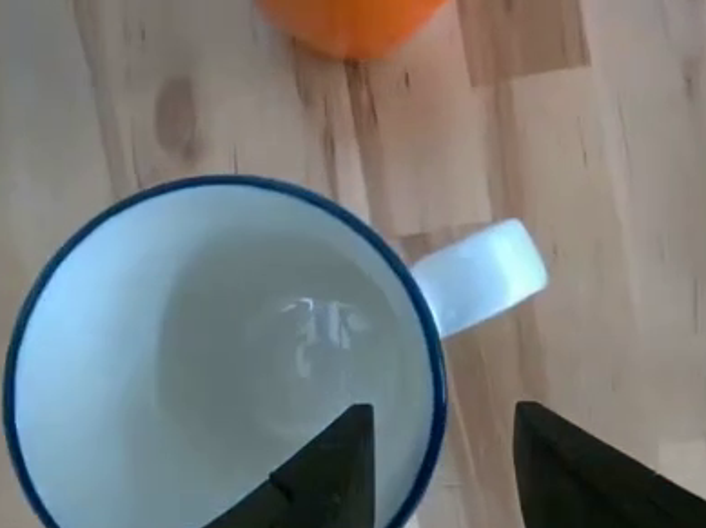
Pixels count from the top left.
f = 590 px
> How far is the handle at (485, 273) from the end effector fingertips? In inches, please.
Roughly 1.3 inches
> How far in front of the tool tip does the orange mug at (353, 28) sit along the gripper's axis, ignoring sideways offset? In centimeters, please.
Roughly 10.4 centimeters
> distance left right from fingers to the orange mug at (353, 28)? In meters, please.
0.024 meters to the left
